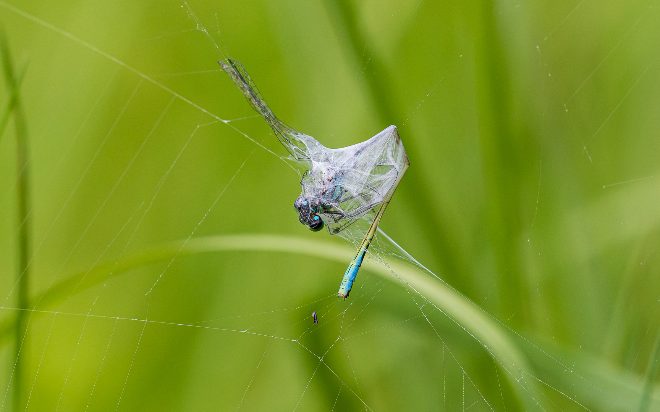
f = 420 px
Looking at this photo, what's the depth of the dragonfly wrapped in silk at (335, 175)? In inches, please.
2.1in.

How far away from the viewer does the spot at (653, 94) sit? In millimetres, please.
66mm.

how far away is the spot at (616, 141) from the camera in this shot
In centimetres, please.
6.8cm.

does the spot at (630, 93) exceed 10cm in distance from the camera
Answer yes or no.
No.

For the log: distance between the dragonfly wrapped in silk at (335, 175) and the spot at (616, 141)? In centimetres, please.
4.9cm.

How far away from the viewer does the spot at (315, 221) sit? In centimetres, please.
5.2cm.

